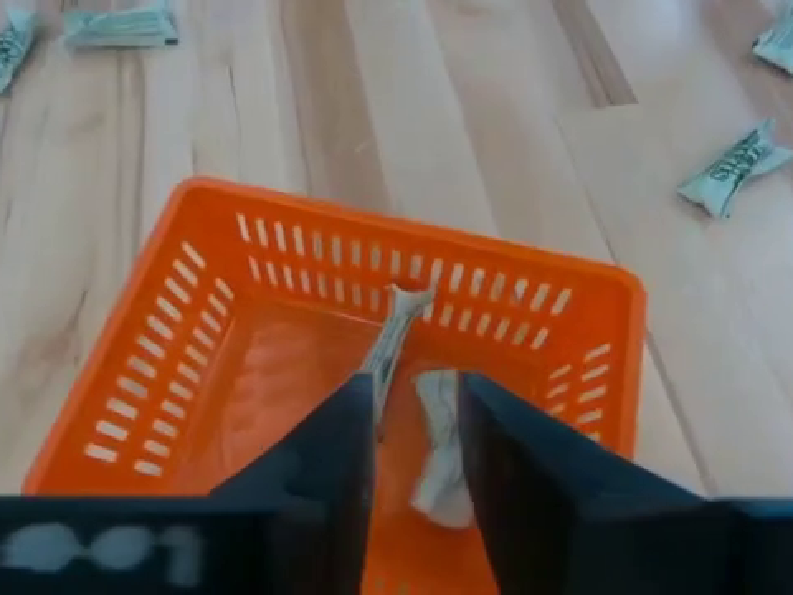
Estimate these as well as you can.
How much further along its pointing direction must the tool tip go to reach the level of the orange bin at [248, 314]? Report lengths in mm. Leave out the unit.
106
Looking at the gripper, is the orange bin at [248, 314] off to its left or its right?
left
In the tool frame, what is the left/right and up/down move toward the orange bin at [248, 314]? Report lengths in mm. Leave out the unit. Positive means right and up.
(-61, -24)
